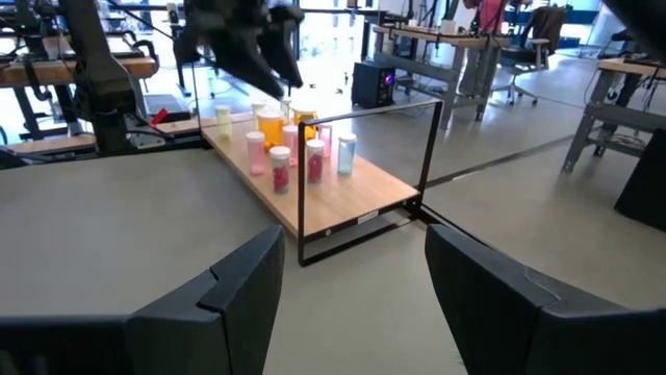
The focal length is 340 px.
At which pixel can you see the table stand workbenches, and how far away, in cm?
[437,39], 304.5 cm

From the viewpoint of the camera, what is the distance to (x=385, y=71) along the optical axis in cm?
352.9

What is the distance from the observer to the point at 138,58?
1579 mm

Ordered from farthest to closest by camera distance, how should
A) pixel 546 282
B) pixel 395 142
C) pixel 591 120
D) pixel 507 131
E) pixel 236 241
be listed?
1. pixel 507 131
2. pixel 395 142
3. pixel 591 120
4. pixel 236 241
5. pixel 546 282

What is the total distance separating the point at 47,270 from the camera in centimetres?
37.8

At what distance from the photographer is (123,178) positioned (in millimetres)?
565

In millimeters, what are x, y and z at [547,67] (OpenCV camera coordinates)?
(2251, -1229, 3497)

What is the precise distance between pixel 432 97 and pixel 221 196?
135.26 inches

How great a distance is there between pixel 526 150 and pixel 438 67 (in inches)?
44.06

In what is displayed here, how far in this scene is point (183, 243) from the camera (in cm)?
43.2

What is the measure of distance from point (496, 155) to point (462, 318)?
3.078 meters

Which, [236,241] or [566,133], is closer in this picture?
[236,241]

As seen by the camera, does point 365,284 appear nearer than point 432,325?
No

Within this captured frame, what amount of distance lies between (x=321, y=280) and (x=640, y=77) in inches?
114.92

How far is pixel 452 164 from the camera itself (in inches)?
105.04

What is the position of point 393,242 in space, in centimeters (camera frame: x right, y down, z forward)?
(8.4, 7.6, 45.8)

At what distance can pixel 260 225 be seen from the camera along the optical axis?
474 mm

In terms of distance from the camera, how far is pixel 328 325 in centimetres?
33.7
